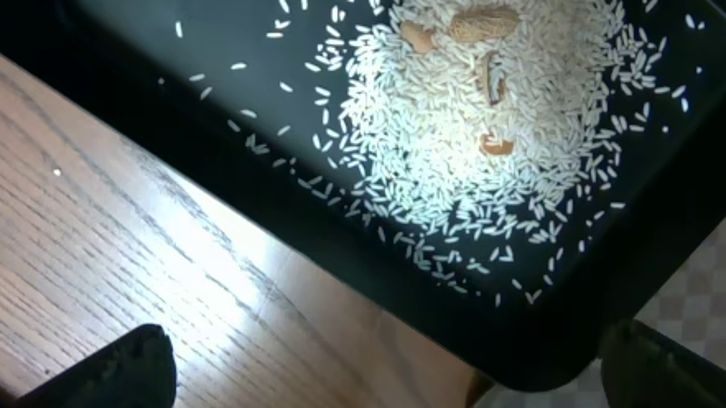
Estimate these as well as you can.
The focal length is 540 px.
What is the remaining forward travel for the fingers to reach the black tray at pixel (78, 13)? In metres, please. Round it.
About 0.15 metres.
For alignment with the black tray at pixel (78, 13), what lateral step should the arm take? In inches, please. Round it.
Left 5 inches.
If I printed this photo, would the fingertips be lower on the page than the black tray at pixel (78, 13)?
Yes.
